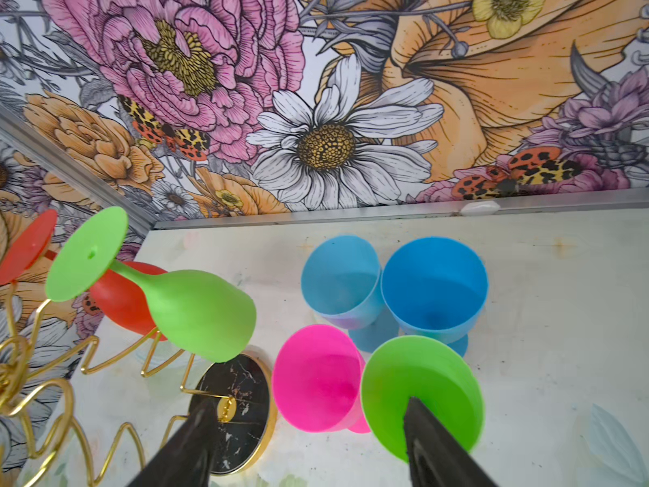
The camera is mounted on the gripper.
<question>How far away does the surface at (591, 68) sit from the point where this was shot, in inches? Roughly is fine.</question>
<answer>Estimated at 12 inches.</answer>
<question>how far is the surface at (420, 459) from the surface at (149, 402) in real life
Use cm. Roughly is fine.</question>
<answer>Just about 57 centimeters.</answer>
